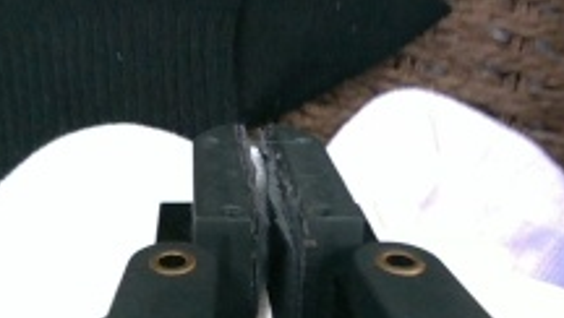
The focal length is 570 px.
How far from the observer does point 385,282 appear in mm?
69

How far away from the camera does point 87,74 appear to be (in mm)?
131

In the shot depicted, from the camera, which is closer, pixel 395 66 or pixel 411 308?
pixel 411 308

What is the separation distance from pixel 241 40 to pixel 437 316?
0.089m

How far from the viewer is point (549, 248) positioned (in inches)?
5.64

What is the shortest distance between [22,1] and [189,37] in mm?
43

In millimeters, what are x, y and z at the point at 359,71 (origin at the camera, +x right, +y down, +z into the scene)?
(19, -22, 145)

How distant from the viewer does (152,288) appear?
0.211ft

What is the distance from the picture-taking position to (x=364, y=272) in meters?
0.071

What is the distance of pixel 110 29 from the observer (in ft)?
0.436

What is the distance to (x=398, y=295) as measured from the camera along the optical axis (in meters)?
0.067

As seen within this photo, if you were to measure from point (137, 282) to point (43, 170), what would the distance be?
5.5 centimetres

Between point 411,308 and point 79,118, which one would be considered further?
point 79,118

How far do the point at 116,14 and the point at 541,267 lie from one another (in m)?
0.118

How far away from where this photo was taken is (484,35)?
0.162 m

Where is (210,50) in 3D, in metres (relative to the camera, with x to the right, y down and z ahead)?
(-0.017, -0.026, 0.134)

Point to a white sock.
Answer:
(84,225)

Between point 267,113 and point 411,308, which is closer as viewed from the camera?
point 411,308
